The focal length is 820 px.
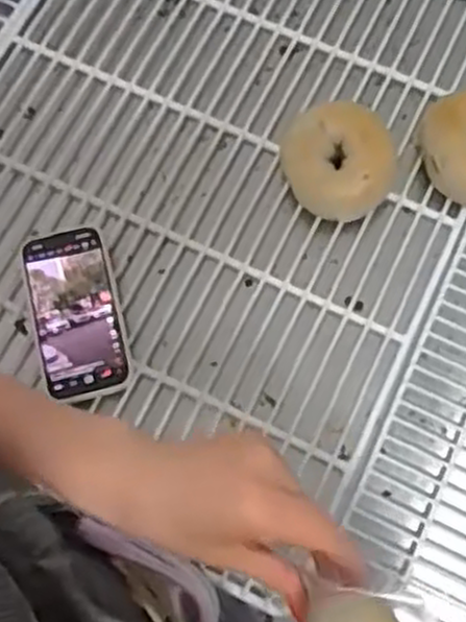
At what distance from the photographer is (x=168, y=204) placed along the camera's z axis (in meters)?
0.75

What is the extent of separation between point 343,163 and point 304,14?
18.8 cm

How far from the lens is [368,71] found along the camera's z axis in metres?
0.78

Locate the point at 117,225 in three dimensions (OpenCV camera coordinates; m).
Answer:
(-0.105, -0.077, 0.744)

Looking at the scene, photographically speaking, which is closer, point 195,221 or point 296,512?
point 296,512

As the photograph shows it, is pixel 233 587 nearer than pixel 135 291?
Yes

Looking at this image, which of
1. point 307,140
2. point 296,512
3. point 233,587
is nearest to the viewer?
point 296,512

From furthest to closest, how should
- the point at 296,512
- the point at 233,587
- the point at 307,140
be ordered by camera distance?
1. the point at 307,140
2. the point at 233,587
3. the point at 296,512

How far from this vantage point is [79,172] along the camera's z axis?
766mm

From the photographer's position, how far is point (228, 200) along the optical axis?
2.466 feet

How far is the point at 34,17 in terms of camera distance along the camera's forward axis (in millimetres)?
798

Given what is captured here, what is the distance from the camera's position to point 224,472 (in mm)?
378

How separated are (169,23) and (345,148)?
0.23 meters

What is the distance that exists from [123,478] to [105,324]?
1.037 feet

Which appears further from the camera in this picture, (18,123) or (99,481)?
(18,123)

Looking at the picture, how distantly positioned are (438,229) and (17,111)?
40.9 centimetres

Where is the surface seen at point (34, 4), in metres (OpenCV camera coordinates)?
(-0.195, -0.301, 0.804)

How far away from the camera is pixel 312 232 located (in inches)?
28.75

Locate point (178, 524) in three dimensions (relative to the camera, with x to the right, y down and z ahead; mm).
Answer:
(-25, 98, 380)

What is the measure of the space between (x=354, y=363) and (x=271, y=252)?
12.4 centimetres

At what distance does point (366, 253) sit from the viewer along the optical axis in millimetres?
731

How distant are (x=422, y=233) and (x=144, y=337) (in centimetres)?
26.7

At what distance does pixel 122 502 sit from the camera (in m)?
0.39
